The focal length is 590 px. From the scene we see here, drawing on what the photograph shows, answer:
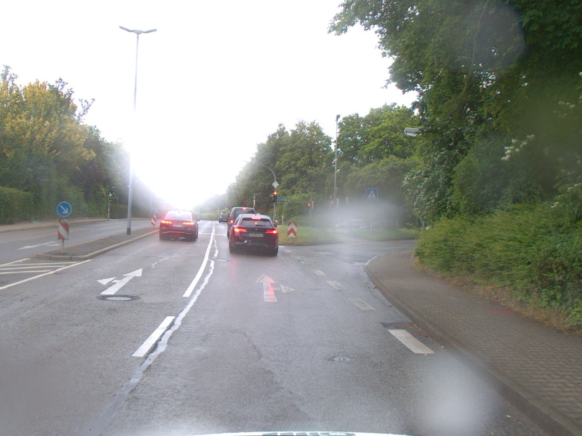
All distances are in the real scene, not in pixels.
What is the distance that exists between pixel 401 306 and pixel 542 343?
3.88 metres

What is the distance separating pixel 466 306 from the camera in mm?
10045

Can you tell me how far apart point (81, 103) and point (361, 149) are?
33.8 metres

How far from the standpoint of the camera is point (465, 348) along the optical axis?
6723 millimetres

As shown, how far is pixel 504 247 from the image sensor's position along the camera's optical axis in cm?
1089

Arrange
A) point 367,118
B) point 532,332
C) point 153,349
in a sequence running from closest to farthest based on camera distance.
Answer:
1. point 153,349
2. point 532,332
3. point 367,118

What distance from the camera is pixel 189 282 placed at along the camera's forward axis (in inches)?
513

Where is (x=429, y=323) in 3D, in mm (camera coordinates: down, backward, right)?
(1433, -8430, 1967)

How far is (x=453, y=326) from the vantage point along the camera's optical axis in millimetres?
7938

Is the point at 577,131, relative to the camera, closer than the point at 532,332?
No

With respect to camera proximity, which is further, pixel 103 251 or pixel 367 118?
pixel 367 118

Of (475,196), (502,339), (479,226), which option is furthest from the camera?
(475,196)

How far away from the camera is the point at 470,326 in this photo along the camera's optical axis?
26.5ft

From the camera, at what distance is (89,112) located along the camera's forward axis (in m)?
50.3

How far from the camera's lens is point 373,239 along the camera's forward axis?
3874 cm

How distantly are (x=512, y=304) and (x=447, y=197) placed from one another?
28.6 feet

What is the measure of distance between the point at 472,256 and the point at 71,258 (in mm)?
11237

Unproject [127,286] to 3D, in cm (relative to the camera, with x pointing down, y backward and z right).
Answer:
(135, -1201, -336)

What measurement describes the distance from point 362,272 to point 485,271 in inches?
215

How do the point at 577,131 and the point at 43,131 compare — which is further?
the point at 43,131

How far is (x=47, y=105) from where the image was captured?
46.3 m

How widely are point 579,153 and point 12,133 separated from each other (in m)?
43.7

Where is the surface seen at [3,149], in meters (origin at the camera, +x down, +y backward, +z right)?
(-5.25, -46.72, -23.09)
